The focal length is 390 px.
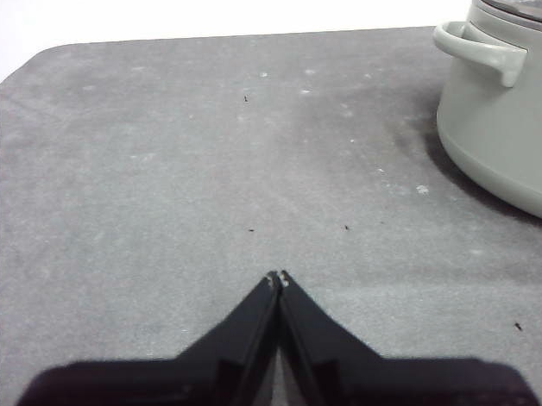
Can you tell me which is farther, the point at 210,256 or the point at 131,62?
the point at 131,62

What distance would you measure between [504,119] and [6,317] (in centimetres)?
34.8

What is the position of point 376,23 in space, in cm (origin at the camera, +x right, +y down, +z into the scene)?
(20.0, -34.0, 74.3)

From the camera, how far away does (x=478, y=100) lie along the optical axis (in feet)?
0.94

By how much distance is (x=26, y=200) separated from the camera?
0.34 m

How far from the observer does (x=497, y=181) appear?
28.7 cm

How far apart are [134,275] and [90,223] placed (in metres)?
0.07

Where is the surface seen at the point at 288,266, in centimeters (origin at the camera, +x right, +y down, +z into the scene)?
(1.2, 4.4, 26.8)

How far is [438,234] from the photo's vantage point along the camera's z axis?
11.37 inches

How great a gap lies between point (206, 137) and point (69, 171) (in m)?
0.13

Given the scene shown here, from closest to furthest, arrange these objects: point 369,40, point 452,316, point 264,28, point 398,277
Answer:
point 452,316 < point 398,277 < point 369,40 < point 264,28

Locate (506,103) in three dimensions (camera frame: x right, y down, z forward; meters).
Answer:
(0.159, -0.067, 0.264)

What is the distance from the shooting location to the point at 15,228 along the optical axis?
0.31 meters

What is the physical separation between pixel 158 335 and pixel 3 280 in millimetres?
123

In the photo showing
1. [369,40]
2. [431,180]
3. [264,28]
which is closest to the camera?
[431,180]

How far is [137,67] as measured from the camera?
0.60 m

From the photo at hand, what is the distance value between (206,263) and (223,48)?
19.47 inches

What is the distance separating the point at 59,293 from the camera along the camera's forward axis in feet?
0.84

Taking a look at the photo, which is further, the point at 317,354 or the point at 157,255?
the point at 157,255

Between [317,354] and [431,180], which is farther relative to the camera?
[431,180]

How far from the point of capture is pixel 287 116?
450 millimetres

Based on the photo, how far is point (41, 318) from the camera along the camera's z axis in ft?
0.79

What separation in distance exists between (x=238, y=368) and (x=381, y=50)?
2.123 feet
